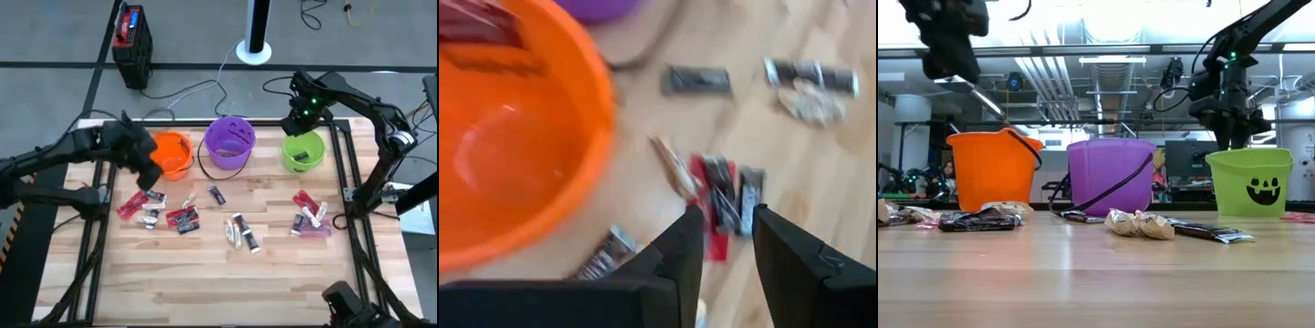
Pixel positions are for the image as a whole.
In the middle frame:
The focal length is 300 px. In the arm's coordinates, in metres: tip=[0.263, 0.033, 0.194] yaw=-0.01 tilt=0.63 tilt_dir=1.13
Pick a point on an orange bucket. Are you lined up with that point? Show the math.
Orange bucket: pixel (491, 155)
Spot straight below the gripper: (654, 226)
Error right in the picture: about -0.151 m
Error up in the picture: about 0.061 m
Picture right, in the arm's axes = (cos(yaw), sin(yaw)) = (cos(-0.01), sin(-0.01)) = (1.000, -0.010)
Picture up, in the arm's axes = (-sin(yaw), cos(yaw)) = (0.010, 1.000)
Move = error right * picture right + error up * picture up = -0.151 * (1.000, -0.010) + 0.061 * (0.010, 1.000) = (-0.150, 0.063) m
Goal = tip + move = (0.263, 0.033) + (-0.150, 0.063) = (0.113, 0.096) m
Length of the move = sqrt((-0.150)^2 + 0.063^2) = 0.163 m
Lined up (within 0.02 m)? 0.163 >= 0.02, so no
